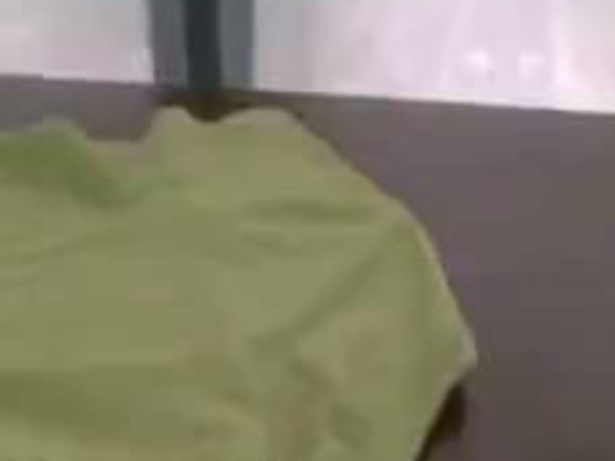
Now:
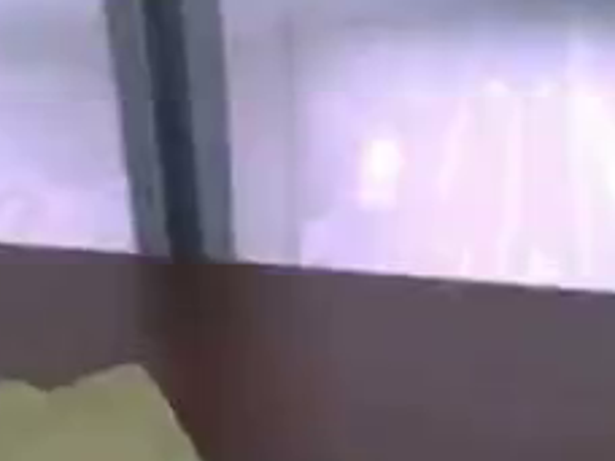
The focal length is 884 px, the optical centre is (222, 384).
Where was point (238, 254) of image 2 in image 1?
[257, 83]
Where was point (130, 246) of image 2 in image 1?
[151, 78]
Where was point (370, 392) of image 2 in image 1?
[392, 153]
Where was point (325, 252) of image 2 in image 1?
[333, 88]
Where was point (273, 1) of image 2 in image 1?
out of view
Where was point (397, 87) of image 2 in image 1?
out of view
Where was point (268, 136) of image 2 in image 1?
out of view
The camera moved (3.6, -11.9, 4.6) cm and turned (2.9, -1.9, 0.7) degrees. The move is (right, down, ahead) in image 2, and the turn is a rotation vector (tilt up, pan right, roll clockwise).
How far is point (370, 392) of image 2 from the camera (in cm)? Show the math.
Same point in image 1: (392, 153)
Lens distortion: small
With the camera's turn undone = (392, 153) rotated by (-2.9, 1.9, -0.7) degrees = (418, 197)
Parallax in y = 197 - 392 = -195 px
Pixels from centre = 197 - 384 = -187 px
Depth = (focal length * move down - pixels from centre * move ahead) / parallax = (884 * (-11.9) - (-187) * 4.6) / (-195) = (-10519.6 - (-860.2)) / (-195) = -9659.4 / (-195) = 49.5 cm
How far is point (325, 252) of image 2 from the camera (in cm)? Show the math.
Same point in image 1: (333, 88)
Lens distortion: small
With the camera's turn undone = (333, 88) rotated by (-2.9, 1.9, -0.7) degrees = (358, 134)
Parallax in y = 134 - 252 = -118 px
Pixels from centre = 134 - 384 = -250 px
Depth = (focal length * move down - pixels from centre * move ahead) / parallax = (884 * (-11.9) - (-250) * 4.6) / (-118) = (-10519.6 - (-1150)) / (-118) = -9369.6 / (-118) = 79.4 cm
